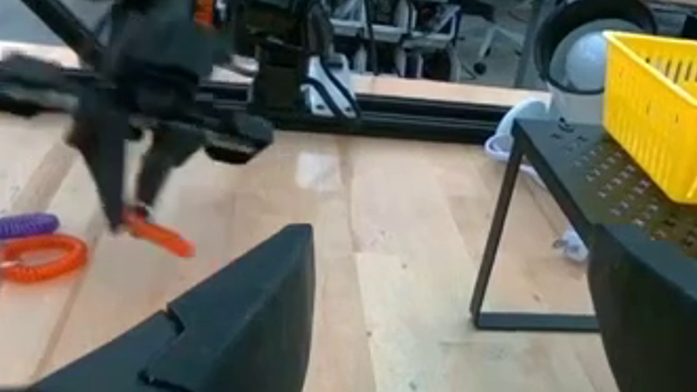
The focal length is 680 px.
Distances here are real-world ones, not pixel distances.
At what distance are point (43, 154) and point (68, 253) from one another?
16.8cm

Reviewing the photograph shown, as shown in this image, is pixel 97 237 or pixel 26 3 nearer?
pixel 97 237

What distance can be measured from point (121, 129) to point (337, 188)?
22.9 centimetres

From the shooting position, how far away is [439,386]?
1.384 ft

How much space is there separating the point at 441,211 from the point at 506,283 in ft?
0.35

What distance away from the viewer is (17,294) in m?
0.45

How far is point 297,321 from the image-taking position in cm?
9.4

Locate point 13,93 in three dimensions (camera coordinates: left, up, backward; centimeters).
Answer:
(20.3, 6.3, -41.7)

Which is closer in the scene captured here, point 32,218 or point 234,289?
point 234,289

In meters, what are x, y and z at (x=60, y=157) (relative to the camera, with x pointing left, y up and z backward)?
(0.253, 0.035, -0.607)

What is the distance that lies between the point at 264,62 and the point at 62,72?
279mm

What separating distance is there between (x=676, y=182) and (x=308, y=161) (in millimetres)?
388

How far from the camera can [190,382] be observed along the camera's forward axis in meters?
0.06

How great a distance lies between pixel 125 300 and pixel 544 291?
29.9 centimetres

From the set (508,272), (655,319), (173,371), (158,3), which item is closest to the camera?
(173,371)

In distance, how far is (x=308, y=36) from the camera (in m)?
0.67

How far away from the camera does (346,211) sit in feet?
1.91

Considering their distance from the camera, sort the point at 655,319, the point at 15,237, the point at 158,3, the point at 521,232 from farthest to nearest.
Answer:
the point at 521,232 → the point at 15,237 → the point at 158,3 → the point at 655,319

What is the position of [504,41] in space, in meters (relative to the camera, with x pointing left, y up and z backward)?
(-0.859, 0.853, -3.635)

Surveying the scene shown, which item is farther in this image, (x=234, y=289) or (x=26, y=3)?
(x=26, y=3)

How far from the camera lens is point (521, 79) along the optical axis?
288.4cm

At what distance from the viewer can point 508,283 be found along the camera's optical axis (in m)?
0.52

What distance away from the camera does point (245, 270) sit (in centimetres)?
8.8
